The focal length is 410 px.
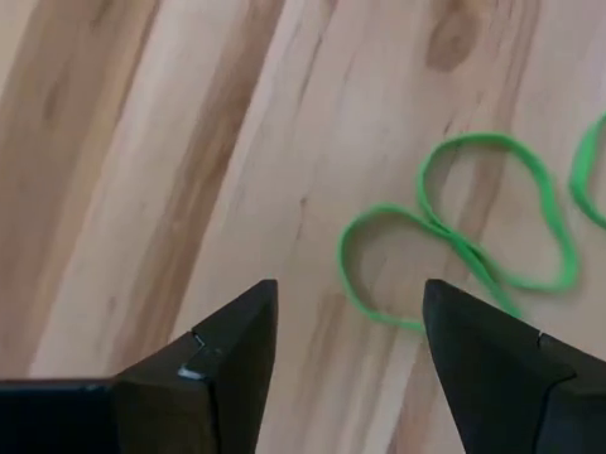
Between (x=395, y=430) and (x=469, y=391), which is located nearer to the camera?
(x=469, y=391)

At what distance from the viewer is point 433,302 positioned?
0.097 meters

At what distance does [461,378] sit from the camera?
0.273 ft

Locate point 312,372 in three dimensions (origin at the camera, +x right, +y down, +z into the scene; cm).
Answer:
(0.4, 5.4, 15.1)

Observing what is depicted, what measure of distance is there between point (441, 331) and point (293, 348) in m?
0.072

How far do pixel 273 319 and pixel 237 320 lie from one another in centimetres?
1.6

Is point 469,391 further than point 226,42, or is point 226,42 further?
point 226,42

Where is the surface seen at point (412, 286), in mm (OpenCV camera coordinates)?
(41, 22, 151)

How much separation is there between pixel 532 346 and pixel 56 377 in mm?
159

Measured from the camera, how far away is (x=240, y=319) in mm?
81

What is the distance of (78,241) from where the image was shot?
155mm

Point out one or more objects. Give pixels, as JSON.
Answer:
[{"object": "green rubber bands", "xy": [460, 227]}]

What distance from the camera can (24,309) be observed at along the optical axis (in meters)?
0.154

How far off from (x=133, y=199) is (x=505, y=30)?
0.515ft

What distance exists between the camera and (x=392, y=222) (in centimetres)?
15.3

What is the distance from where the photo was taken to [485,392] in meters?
0.074

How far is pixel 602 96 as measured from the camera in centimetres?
15.3
